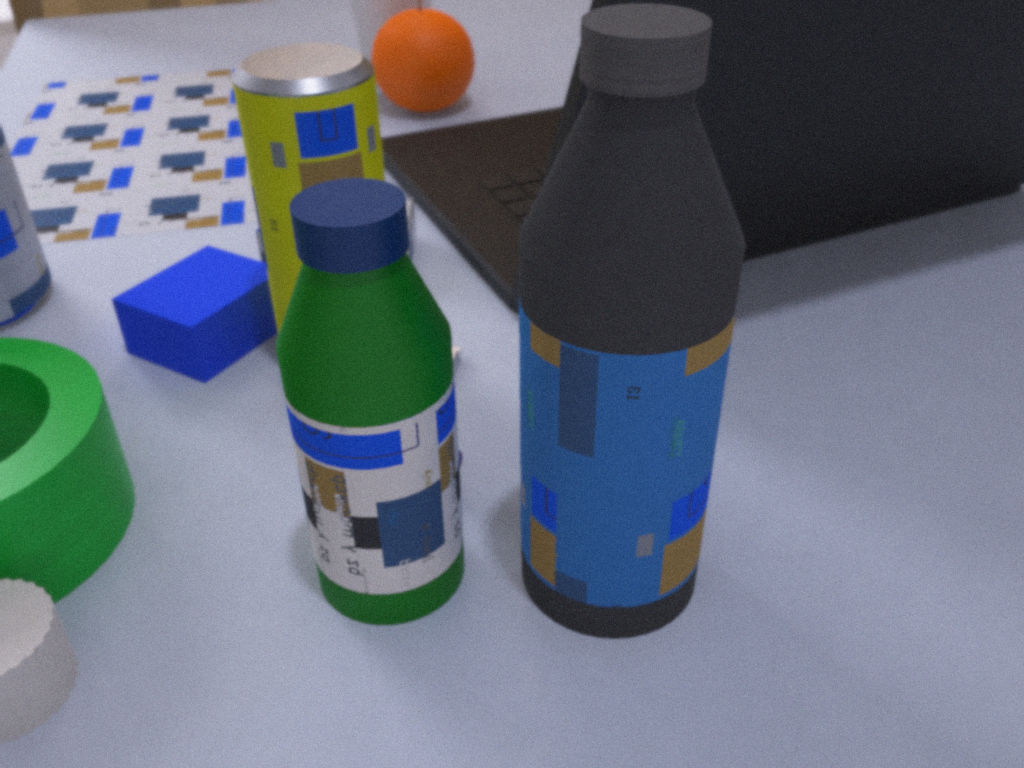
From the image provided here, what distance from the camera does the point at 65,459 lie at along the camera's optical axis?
11.89 inches

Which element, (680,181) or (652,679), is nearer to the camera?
(680,181)

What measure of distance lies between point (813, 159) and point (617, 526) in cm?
25.1

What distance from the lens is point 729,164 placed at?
418mm

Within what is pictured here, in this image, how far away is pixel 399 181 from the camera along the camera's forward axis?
58.1cm

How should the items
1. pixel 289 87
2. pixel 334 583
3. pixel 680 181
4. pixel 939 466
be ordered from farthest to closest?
pixel 939 466 > pixel 289 87 > pixel 334 583 > pixel 680 181

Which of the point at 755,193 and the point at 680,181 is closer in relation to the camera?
the point at 680,181

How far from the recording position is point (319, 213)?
0.788 ft

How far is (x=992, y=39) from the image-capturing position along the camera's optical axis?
1.366ft

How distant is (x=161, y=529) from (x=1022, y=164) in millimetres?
494

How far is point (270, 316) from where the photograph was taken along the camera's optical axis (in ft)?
1.447

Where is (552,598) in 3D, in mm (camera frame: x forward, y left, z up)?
(301, -13, -68)

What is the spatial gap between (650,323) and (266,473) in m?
0.194

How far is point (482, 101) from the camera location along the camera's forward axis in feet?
2.328

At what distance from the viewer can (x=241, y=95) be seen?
1.129ft

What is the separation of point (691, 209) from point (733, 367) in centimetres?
20.7

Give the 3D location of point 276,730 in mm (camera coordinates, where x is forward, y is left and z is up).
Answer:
(275, 68, -101)
